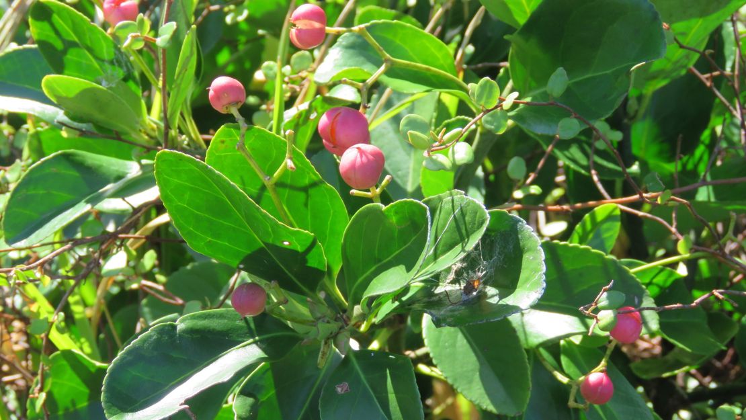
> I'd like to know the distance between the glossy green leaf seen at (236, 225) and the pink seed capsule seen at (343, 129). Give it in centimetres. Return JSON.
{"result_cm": 2.7}
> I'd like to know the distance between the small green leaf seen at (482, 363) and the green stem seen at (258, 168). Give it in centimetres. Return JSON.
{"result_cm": 5.8}
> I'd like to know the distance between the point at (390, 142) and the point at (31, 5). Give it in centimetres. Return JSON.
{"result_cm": 9.0}
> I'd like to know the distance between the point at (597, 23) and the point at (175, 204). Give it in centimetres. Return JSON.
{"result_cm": 9.3}
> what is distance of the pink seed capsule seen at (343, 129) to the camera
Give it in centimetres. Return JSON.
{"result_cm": 20.5}
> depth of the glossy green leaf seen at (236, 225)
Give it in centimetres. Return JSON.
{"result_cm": 20.5}
